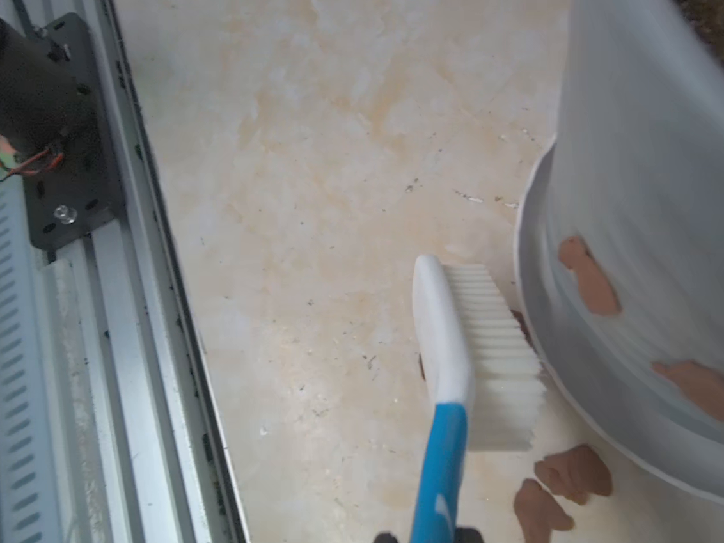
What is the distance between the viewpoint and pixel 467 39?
0.293 meters

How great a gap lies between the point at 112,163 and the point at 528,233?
0.306m

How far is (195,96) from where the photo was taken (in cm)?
35.8

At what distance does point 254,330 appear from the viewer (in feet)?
0.906

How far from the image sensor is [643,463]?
172 mm

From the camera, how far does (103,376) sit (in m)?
0.299

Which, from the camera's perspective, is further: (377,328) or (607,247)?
(377,328)

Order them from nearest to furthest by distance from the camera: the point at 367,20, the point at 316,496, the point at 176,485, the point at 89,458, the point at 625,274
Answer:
the point at 625,274 < the point at 316,496 < the point at 176,485 < the point at 89,458 < the point at 367,20

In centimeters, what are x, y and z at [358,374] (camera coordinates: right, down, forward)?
(-0.1, 5.5, 24.5)

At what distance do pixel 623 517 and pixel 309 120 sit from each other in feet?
0.952

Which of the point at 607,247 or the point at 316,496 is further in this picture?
the point at 316,496

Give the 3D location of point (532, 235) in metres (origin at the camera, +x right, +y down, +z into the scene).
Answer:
(0.087, -0.017, 0.209)

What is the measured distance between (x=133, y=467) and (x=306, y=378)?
0.377 ft

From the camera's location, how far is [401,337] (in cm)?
24.3

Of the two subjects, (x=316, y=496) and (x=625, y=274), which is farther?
(x=316, y=496)

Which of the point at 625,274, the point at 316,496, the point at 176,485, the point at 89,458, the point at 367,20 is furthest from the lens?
the point at 367,20

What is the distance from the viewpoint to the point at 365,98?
1.000 feet

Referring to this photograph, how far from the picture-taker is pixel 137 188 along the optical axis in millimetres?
345

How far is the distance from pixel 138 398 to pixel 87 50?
0.281 m

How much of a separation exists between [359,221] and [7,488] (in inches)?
10.51

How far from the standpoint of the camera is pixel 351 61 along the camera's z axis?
319 millimetres

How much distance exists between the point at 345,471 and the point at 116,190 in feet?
0.824

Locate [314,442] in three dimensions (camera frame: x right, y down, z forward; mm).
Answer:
(-25, 89, 241)
